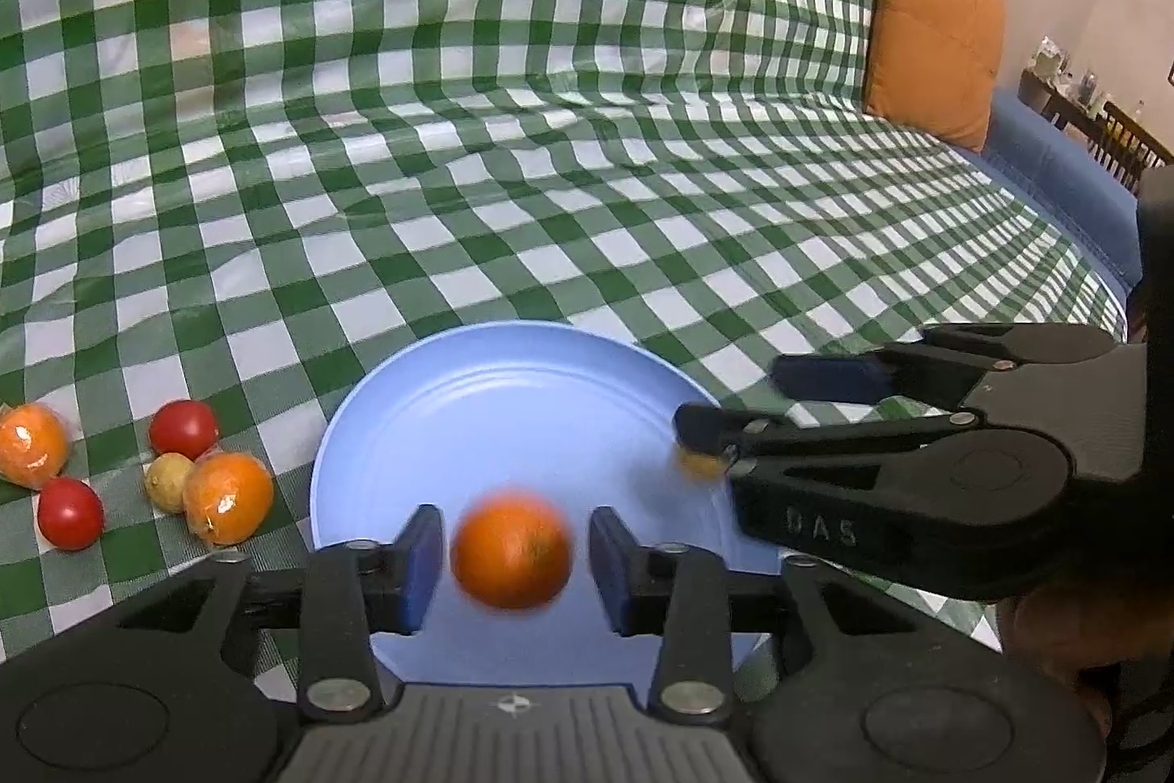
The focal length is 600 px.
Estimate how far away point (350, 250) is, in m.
0.359
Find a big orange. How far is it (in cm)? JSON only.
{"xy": [509, 548], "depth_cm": 14.6}
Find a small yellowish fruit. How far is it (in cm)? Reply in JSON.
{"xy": [168, 482], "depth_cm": 22.1}
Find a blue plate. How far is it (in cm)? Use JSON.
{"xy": [504, 401], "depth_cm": 29.5}
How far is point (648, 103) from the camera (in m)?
0.619
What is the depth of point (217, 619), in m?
0.071
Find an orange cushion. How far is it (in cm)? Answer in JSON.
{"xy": [932, 37], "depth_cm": 77.2}
